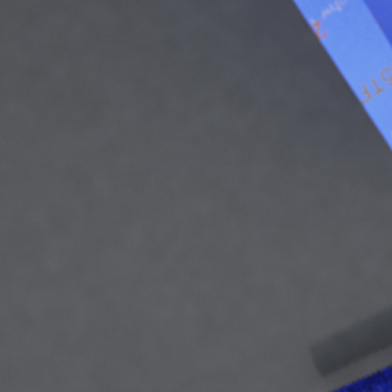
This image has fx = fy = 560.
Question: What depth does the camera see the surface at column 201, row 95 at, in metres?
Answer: 0.097

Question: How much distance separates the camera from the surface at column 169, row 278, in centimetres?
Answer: 11.5

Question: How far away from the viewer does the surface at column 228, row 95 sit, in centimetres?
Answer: 9.7

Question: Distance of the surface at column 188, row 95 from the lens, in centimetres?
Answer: 9.8

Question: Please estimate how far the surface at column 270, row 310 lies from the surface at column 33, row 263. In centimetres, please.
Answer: 5.0

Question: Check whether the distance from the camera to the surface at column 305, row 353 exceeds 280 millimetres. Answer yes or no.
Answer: no

